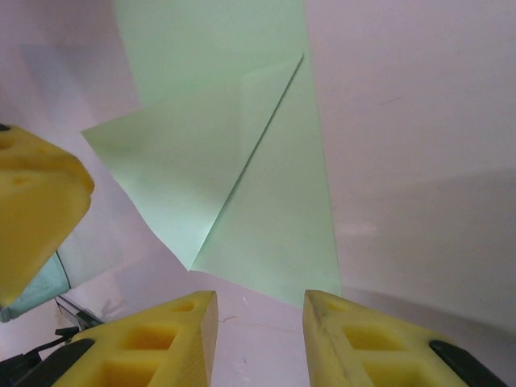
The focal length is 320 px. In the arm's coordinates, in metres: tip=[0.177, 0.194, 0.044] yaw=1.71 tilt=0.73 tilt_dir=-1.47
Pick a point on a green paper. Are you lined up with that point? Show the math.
Green paper: pixel (269, 243)
Spot straight below the gripper: (320, 257)
Offset right in the picture ≈ -0.024 m
Offset up in the picture ≈ -0.005 m, after correcting for the viewing angle (in raw pixels, the point is above the landing spot)
Picture right, in the arm's axes = (cos(yaw), sin(yaw)) = (cos(1.71), sin(1.71)) = (-0.139, 0.990)
Picture up, in the arm's axes = (-sin(yaw), cos(yaw)) = (-0.990, -0.139)
Move = offset right * picture right + offset up * picture up = -0.024 * (-0.139, 0.990) + (-0.005) * (-0.990, -0.139) = (0.008, -0.023) m
Target = tip + move = (0.177, 0.194) + (0.008, -0.023) = (0.185, 0.171) m
Length of the move = sqrt(0.008^2 + (-0.023)^2) = 0.024 m
Lined up (within 0.02 m)? 0.024 >= 0.02, so no
